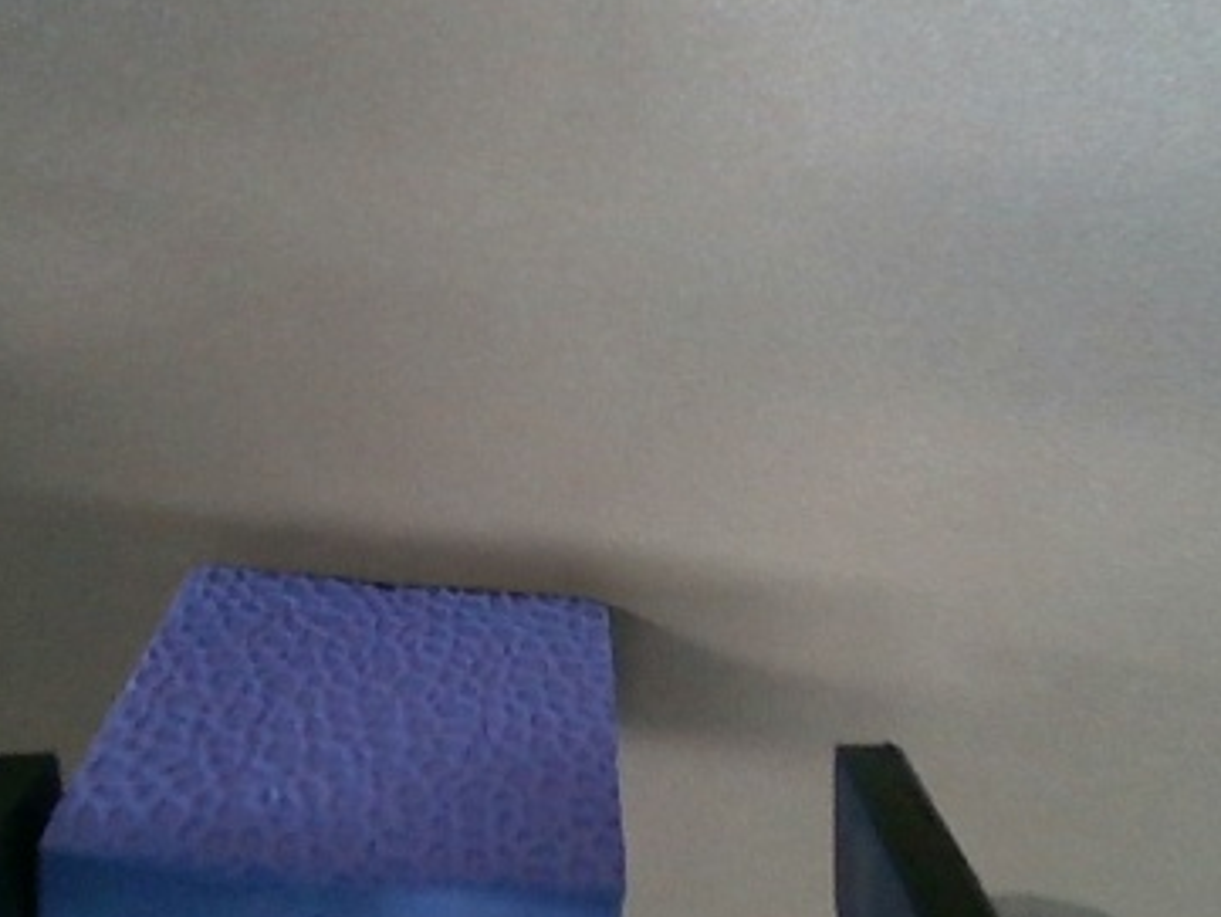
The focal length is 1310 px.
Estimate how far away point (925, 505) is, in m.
0.179
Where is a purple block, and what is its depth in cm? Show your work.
Pixel: (333, 851)
Edges: (49, 832), (620, 832)
Size in pixels = 620 - 49 = 571 px
Actual size ≈ 5.8 cm
Distance = focal length · actual size / size in pixels = 1310 · 5.8 / 571 = 13.3 cm
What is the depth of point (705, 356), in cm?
17.3
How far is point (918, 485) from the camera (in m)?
0.178
